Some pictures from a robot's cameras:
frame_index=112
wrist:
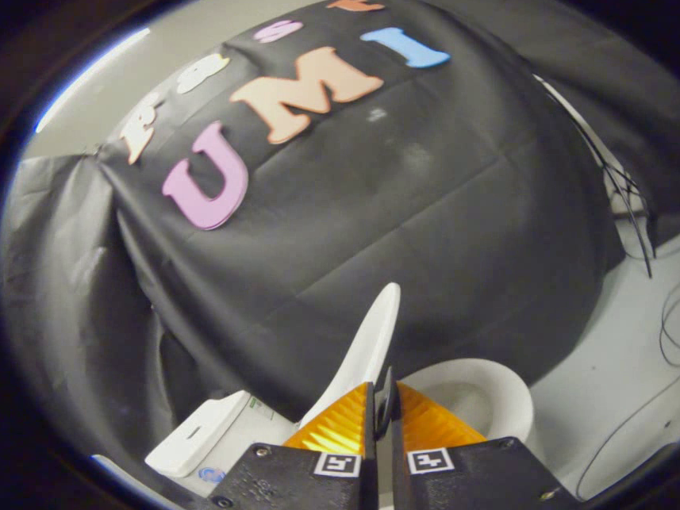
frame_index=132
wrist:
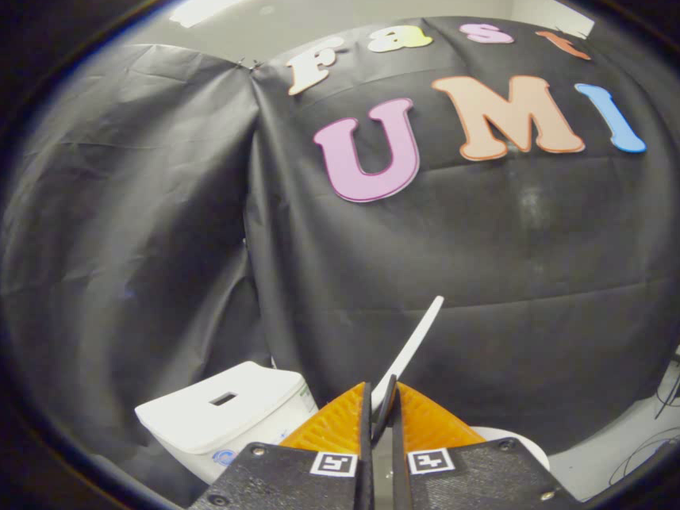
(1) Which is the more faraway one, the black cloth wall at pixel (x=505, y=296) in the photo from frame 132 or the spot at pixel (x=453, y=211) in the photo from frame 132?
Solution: The spot at pixel (x=453, y=211) in the photo from frame 132
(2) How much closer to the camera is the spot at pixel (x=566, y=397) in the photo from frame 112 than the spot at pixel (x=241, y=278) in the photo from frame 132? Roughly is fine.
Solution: 33 centimeters
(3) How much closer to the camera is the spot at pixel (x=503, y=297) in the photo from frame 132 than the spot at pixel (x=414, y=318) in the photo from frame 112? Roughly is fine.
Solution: 7 centimeters
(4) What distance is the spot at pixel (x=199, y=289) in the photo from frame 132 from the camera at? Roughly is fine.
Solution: About 53 centimeters
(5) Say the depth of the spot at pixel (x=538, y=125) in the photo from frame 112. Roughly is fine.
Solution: About 39 centimeters
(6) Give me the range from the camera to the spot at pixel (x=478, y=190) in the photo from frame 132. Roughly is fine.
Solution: About 47 centimeters
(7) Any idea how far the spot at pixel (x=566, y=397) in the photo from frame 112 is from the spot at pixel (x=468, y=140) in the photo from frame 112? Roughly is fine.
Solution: About 70 centimeters
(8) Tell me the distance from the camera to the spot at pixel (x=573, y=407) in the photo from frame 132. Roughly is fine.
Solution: About 29 centimeters
